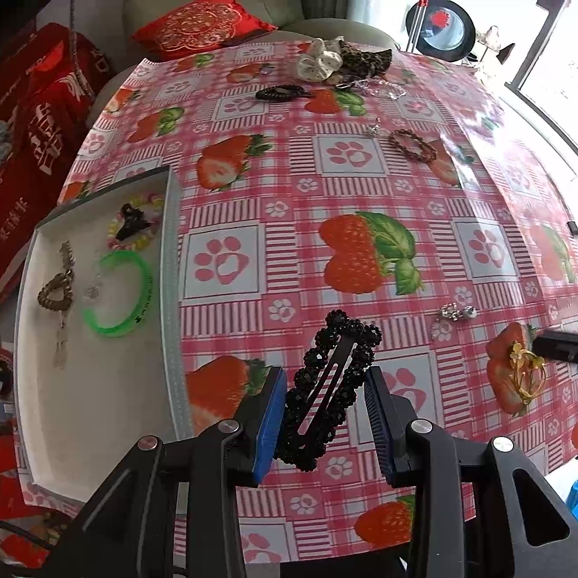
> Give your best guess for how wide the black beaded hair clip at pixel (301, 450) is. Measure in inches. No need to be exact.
About 1 inch
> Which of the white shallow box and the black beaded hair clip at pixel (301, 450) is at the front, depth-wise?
The black beaded hair clip
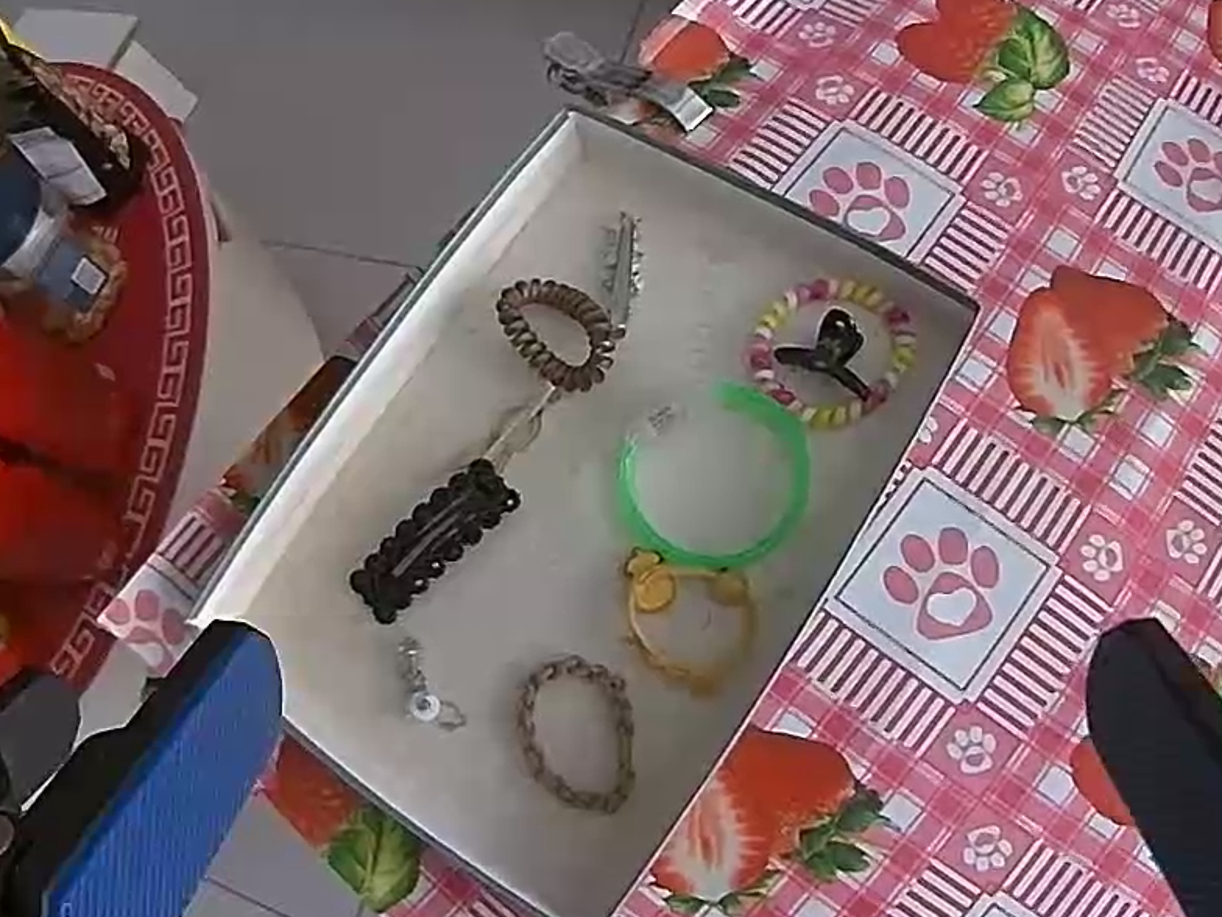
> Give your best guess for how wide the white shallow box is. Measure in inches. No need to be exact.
About 8 inches
